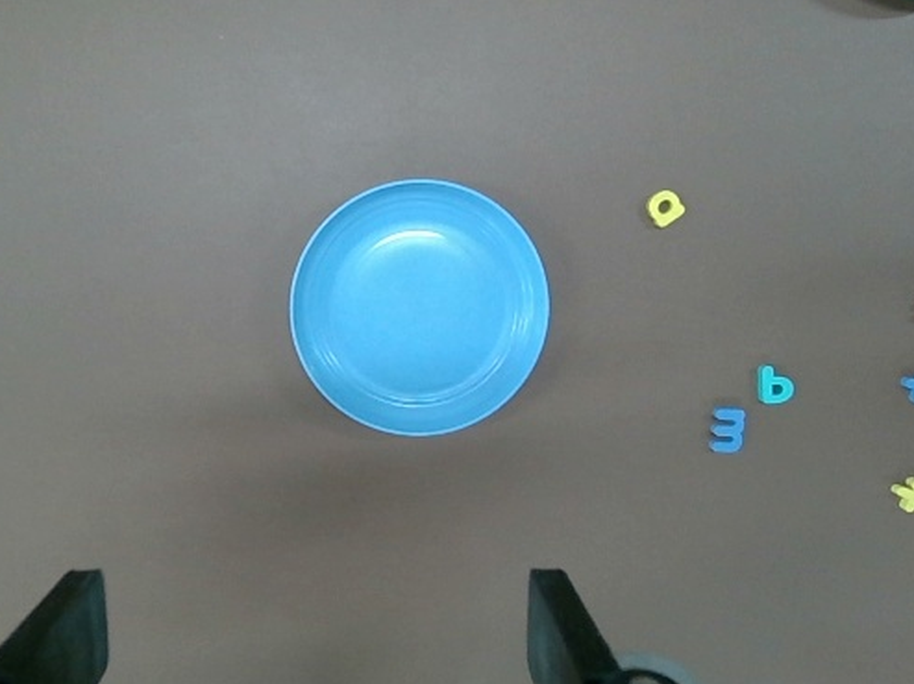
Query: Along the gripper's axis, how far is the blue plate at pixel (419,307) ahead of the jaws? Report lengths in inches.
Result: 16.0 in
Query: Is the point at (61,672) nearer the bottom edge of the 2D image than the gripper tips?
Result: yes
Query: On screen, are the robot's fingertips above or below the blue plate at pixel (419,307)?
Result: below
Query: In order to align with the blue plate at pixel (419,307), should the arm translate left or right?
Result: right
